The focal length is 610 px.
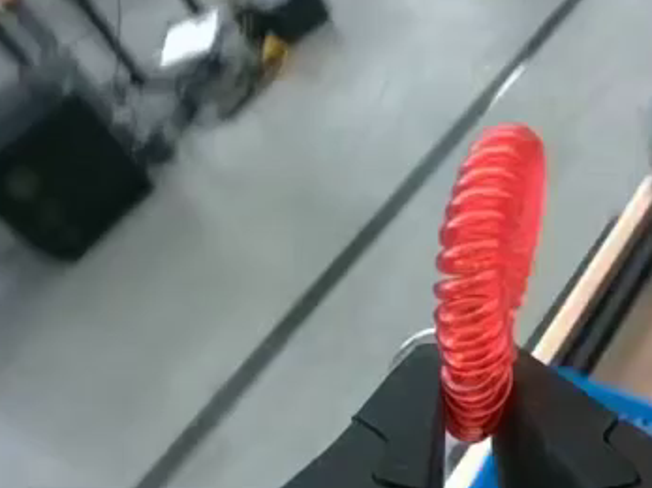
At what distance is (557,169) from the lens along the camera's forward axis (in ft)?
5.437

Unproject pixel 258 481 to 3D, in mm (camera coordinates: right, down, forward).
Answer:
(-153, 552, 1434)

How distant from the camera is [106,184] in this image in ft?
8.425

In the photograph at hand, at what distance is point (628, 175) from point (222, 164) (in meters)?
1.617

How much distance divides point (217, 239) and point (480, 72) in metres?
1.120

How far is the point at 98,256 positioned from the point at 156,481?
3.835ft

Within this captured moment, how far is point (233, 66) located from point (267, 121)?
2.042ft

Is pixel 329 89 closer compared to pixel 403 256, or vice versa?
pixel 403 256

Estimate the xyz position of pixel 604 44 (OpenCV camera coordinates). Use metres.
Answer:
(0.935, -0.677, 1.949)

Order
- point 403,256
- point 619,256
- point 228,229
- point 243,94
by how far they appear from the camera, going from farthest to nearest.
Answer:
1. point 243,94
2. point 228,229
3. point 403,256
4. point 619,256

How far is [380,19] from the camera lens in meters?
2.833

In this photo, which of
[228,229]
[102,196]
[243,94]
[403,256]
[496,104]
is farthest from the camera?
[243,94]

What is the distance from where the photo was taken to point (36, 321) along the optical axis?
2377mm

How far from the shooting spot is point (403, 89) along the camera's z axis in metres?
2.340

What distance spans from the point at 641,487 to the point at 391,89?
2.417 meters

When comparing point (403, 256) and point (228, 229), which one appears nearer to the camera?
point (403, 256)

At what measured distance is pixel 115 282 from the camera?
2321 mm

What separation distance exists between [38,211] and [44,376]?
2.133ft

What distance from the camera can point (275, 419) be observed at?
153.9cm

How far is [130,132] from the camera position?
113.60 inches

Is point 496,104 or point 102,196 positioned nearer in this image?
point 496,104

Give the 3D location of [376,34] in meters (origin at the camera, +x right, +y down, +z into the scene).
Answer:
(0.235, -0.942, 2.751)

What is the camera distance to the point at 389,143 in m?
2.133
